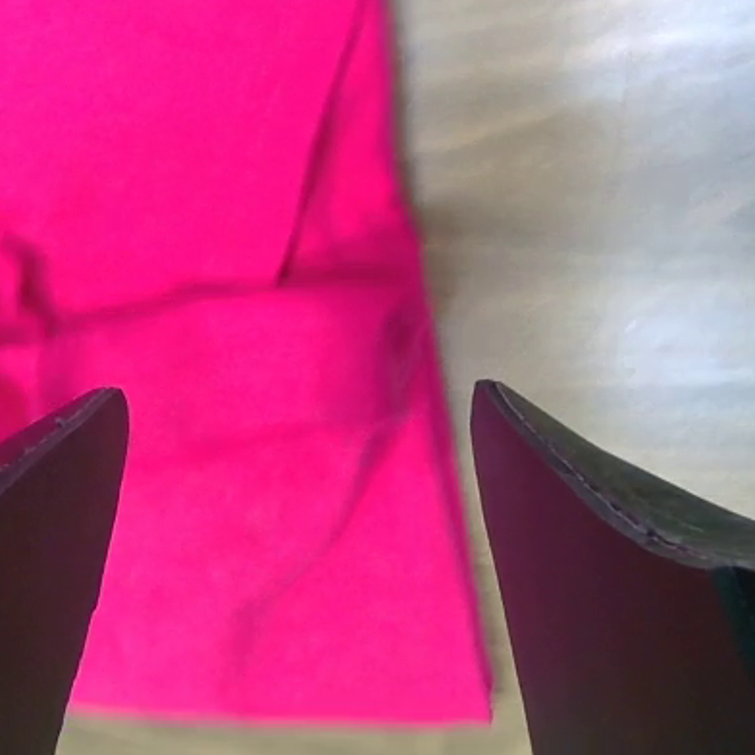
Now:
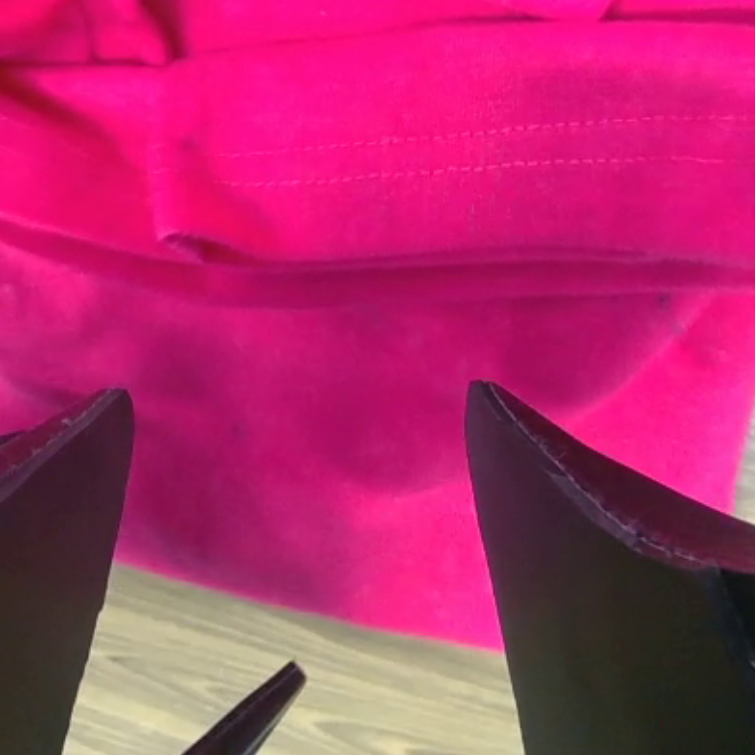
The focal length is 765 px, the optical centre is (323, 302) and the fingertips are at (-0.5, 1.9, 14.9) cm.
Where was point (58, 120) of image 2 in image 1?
out of view
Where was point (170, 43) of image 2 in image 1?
[46, 326]
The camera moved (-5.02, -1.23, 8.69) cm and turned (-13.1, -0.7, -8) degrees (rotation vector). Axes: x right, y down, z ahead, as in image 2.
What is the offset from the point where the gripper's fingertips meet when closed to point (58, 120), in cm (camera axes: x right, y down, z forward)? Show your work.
Same point in image 1: out of view, so can't triangulate
Depth by eye ≈ 16.8 cm
Right of the camera = (x - centre x) * depth / focal length = (58 - 323) * 16.8 / 765 = -5.8 cm
Down from the camera = (y - centre y) * depth / focal length = (120 - 302) * 16.8 / 765 = -4.0 cm
Offset = (right, down, depth) - fingertips = (-5.8, -4.0, 16.8) - (-0.5, 1.9, 14.9) = (-5.3, -5.9, 1.9) cm
Between the fingers? no
